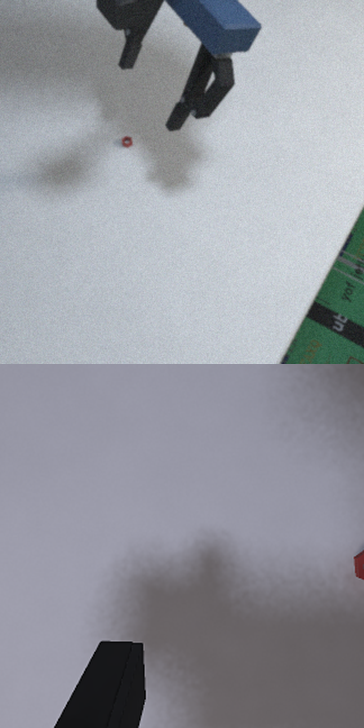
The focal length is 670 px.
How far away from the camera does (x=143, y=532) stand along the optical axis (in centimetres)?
19.2

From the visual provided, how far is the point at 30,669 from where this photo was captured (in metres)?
0.195

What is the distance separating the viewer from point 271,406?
0.620ft

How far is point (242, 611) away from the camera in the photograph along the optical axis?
0.631ft

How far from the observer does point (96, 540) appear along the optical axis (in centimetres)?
19.3

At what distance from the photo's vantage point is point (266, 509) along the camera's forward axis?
19.0 centimetres

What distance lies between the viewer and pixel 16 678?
0.196 m

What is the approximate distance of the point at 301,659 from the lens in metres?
0.192

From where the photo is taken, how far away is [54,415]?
0.191 meters
